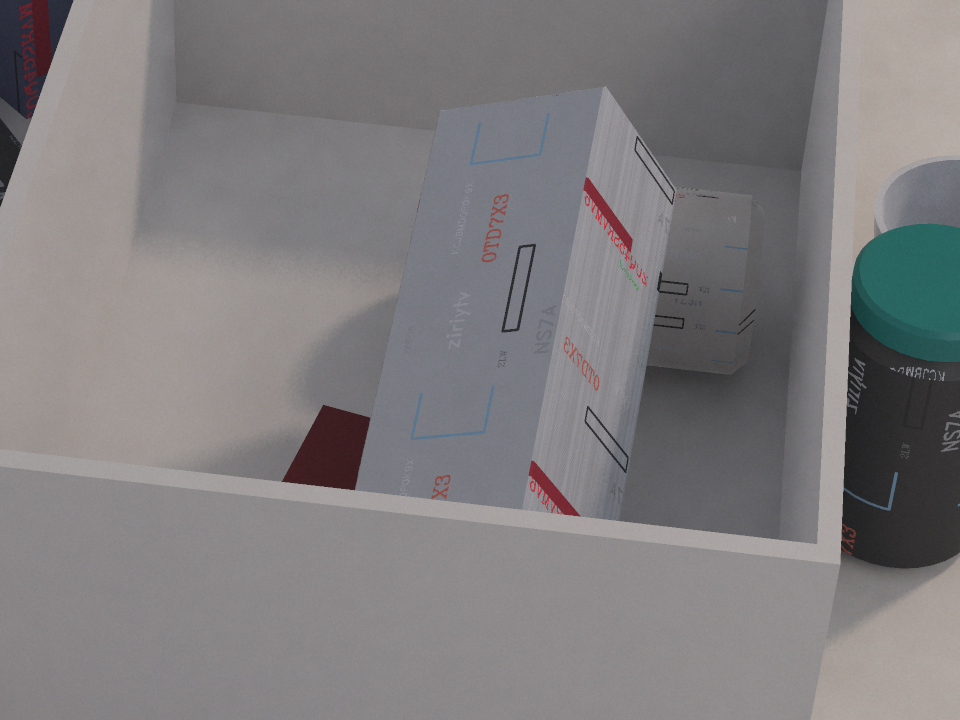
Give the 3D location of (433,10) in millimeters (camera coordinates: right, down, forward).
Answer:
(-20, -153, 1316)

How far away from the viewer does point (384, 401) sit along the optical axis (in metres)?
1.085

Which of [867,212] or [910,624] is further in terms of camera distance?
[867,212]

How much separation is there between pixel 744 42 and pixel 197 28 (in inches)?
9.55

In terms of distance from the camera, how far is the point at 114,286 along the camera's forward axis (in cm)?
126.3

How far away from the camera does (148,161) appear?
51.66 inches

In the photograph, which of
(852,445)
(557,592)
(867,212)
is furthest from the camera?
(867,212)

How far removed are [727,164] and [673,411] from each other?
162mm

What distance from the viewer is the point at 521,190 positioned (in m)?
1.111

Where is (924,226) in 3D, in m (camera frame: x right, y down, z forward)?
(0.168, -0.051, 1.139)

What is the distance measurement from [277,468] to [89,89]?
17.0cm

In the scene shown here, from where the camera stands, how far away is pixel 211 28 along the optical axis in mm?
1337

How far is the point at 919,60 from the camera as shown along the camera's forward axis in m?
1.421

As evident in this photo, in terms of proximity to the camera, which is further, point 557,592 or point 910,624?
point 910,624

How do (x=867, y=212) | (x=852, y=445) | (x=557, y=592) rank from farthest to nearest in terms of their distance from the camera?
(x=867, y=212), (x=852, y=445), (x=557, y=592)

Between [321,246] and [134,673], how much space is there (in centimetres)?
31.5

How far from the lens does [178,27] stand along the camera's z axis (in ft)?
4.394

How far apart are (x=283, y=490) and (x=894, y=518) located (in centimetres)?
29.5

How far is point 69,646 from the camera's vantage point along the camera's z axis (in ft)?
3.375

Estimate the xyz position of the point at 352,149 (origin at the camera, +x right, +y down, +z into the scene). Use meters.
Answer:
(-0.057, -0.094, 1.351)

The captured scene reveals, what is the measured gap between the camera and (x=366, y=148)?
1352 millimetres

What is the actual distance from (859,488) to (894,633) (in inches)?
2.29
